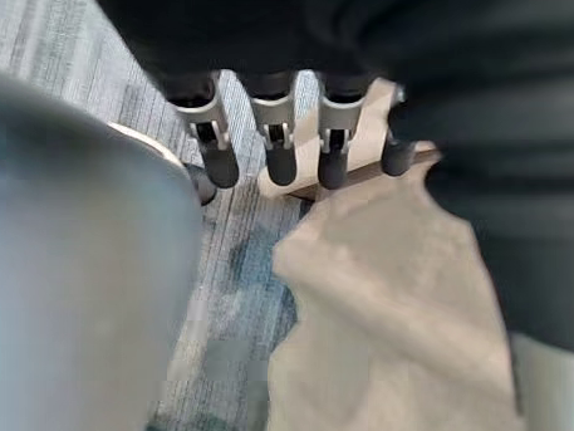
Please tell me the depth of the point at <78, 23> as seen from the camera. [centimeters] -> The point at <78, 23> sits about 54.7 cm away.
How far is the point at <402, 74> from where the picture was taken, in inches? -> Its depth is about 2.4 in.
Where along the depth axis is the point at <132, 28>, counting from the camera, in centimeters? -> Around 7.9 cm.
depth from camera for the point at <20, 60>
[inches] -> Around 21.0 in.
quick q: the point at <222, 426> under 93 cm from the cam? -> yes
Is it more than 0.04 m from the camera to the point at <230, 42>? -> yes
